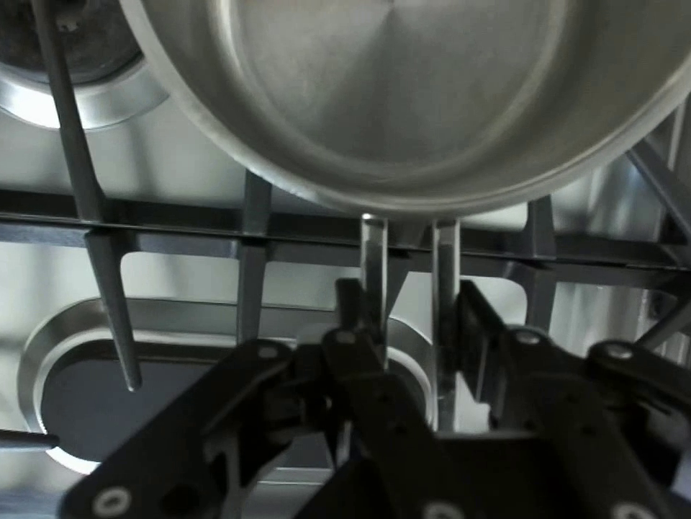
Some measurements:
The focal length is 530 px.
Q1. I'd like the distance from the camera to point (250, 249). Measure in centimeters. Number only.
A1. 26

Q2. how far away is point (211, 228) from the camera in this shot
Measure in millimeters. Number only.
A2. 268

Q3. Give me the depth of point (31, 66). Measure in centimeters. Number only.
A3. 26

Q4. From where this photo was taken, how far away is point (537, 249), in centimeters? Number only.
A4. 28

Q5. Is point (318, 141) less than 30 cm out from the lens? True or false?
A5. true

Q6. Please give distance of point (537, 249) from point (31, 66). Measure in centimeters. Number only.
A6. 27

